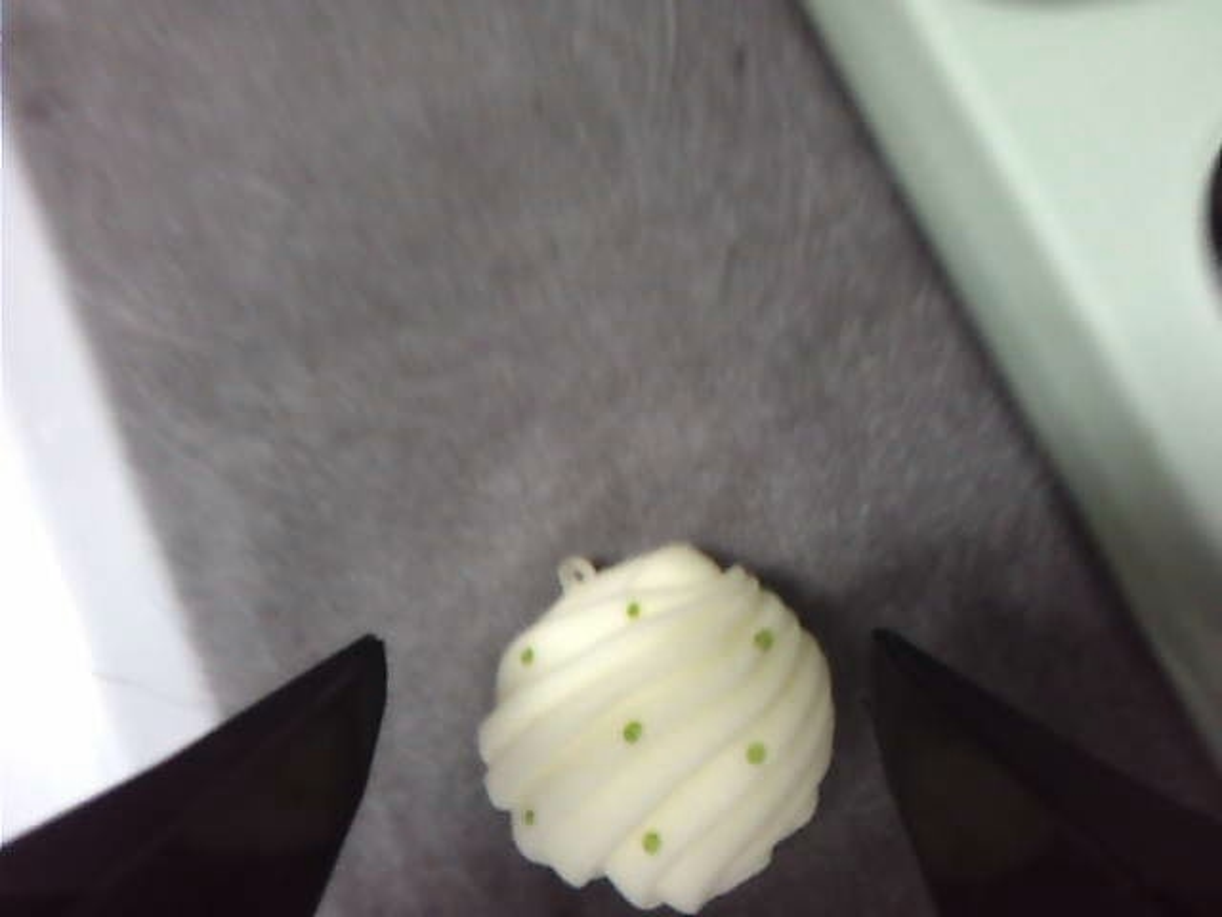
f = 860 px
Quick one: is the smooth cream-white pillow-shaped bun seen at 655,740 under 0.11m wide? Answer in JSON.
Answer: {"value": true}
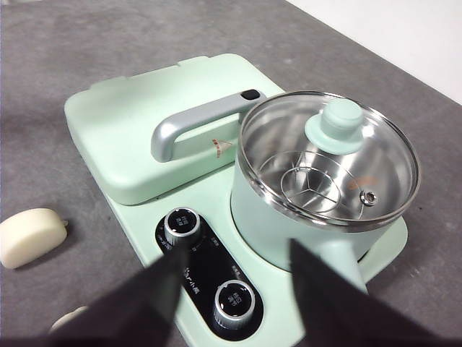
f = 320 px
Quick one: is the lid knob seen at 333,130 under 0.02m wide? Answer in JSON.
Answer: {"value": false}
